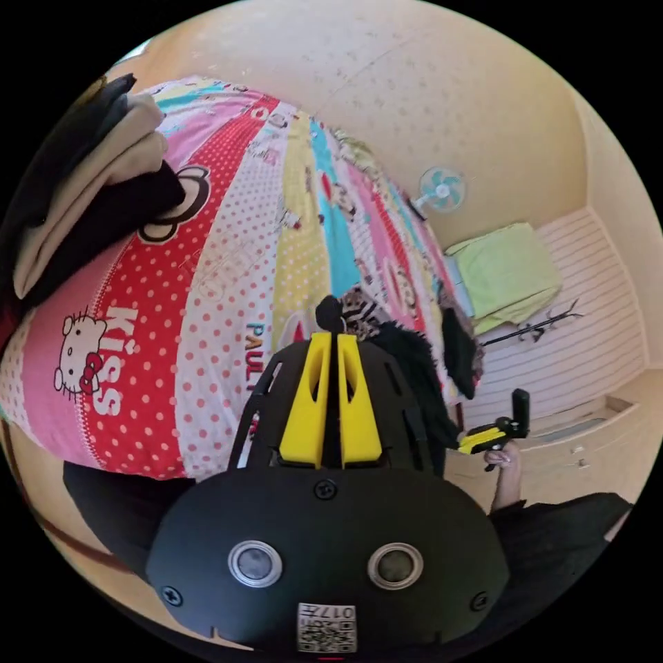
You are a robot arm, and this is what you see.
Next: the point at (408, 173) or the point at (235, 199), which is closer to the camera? point at (235, 199)
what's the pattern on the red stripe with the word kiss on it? lighter polka dots
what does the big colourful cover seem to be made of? soft printed fabric
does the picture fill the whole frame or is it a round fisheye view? it's a round fisheye view with black corners.
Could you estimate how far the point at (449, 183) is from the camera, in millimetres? 1171
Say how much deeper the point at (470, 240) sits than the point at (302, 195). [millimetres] 1640
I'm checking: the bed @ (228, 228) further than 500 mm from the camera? no
